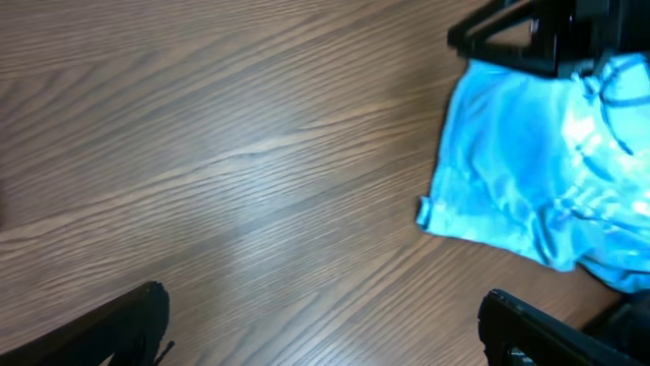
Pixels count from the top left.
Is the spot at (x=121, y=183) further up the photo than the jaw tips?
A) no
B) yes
B

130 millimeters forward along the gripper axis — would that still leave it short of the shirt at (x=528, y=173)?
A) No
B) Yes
B

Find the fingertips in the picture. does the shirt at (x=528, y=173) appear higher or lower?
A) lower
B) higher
B

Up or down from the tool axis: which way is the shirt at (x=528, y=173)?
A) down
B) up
A

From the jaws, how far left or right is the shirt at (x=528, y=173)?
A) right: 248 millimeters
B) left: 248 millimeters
A

